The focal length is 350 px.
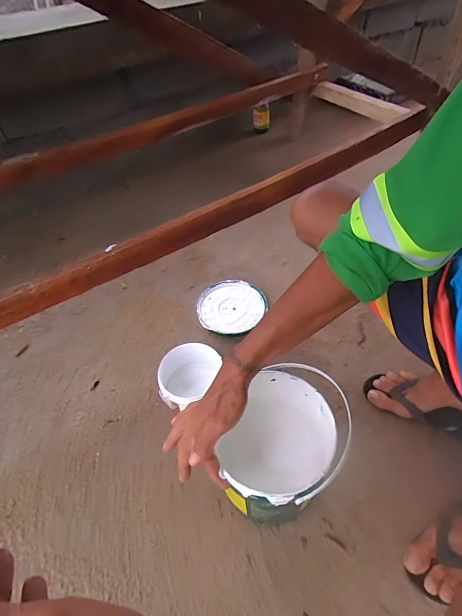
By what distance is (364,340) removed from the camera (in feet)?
2.622

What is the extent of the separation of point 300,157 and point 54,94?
1002 millimetres

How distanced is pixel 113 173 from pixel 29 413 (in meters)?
0.758

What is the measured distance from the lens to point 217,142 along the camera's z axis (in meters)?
1.375

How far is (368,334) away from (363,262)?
490 millimetres

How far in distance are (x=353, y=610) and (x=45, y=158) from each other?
1.136m

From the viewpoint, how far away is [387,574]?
0.527 meters

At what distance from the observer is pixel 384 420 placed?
26.80 inches

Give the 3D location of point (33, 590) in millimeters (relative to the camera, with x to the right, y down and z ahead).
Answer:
(-112, 161, 199)

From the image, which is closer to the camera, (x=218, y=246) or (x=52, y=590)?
(x=52, y=590)

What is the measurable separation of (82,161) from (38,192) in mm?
200

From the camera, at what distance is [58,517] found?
0.590 meters

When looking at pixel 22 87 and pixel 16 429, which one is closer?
pixel 16 429

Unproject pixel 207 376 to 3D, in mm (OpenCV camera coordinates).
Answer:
(-45, 131, 674)

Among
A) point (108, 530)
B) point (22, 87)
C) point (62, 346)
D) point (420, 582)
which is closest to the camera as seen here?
point (420, 582)

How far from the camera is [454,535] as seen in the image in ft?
1.651

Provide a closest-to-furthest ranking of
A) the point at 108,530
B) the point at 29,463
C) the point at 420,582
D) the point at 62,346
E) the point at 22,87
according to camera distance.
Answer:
the point at 420,582 < the point at 108,530 < the point at 29,463 < the point at 62,346 < the point at 22,87

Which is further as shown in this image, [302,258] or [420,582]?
[302,258]

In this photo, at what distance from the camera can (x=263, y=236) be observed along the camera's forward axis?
3.588ft

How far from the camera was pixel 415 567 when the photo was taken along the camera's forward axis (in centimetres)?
51.1

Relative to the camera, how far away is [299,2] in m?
0.565

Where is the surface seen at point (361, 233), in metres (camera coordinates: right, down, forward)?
(0.132, -0.076, 0.354)

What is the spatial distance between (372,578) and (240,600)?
7.88 inches
